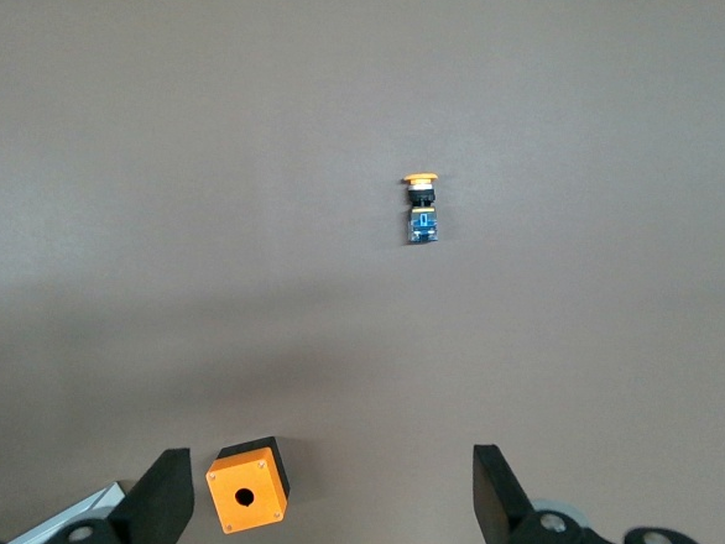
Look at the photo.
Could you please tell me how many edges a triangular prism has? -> A triangular prism has nine edges.
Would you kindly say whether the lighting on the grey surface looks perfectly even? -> No, there are soft shadows and slightly brighter patches on the surface.
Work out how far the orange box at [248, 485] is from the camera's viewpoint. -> 54.0 centimetres
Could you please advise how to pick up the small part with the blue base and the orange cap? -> Grip it gently by its sides.
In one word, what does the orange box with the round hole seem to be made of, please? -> Plastic
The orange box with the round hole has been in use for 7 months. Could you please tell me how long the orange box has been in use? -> The orange box has been in use for 7 months.
